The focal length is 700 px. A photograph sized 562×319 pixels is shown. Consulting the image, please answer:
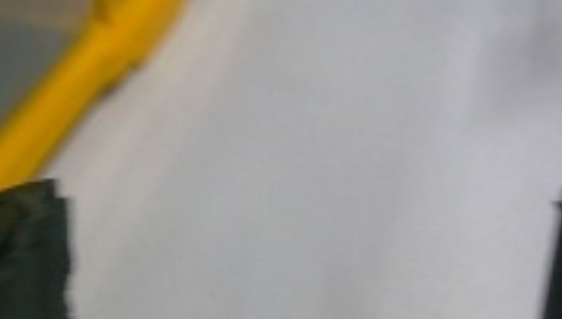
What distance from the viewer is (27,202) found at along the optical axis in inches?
3.45

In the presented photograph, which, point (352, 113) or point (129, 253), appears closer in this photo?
point (129, 253)

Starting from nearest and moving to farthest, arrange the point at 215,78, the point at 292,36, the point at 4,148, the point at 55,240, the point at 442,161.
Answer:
the point at 55,240 → the point at 4,148 → the point at 442,161 → the point at 215,78 → the point at 292,36

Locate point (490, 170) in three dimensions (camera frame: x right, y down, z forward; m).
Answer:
(0.079, 0.005, 0.268)

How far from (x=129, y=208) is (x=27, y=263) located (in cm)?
16.1

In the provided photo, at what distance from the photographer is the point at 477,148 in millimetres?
278

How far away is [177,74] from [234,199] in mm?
82

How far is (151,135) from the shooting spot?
26.9cm

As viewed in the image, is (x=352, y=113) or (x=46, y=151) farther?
(x=352, y=113)

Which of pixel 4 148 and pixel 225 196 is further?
pixel 225 196

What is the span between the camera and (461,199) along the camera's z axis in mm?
254

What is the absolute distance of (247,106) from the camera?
0.29m

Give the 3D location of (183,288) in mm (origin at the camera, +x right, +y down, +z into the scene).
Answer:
(-30, 40, 212)

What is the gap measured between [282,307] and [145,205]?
0.06 m

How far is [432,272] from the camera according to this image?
0.740 feet

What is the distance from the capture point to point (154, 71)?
30.2cm

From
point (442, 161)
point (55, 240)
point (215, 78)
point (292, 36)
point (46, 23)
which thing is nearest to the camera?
point (55, 240)

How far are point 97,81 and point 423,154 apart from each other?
0.13 metres

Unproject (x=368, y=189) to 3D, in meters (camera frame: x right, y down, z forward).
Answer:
(0.031, 0.011, 0.254)

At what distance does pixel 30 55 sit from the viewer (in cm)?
23.6

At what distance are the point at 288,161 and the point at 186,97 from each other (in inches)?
2.23

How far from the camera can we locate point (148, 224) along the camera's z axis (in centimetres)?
23.1

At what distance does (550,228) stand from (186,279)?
12.8 cm
